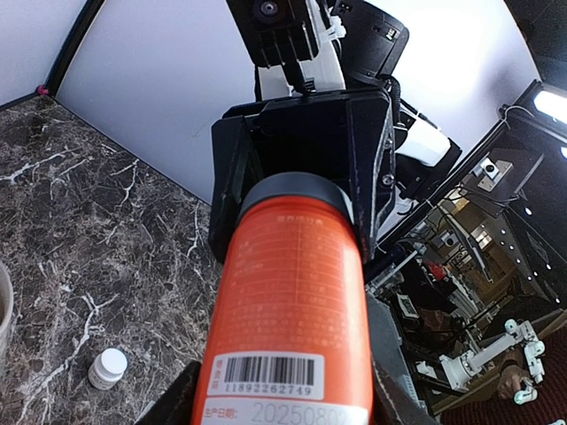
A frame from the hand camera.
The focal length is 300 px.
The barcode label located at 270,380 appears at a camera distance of 6.0 cm.
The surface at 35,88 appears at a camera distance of 52.1 cm.
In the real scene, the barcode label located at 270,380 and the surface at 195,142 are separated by 70.3 cm, point to point.
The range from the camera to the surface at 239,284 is 8.6 cm.
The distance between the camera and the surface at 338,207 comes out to 11.3 cm.
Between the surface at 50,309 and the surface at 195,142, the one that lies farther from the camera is the surface at 195,142.
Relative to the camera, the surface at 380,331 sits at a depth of 84.5 cm.
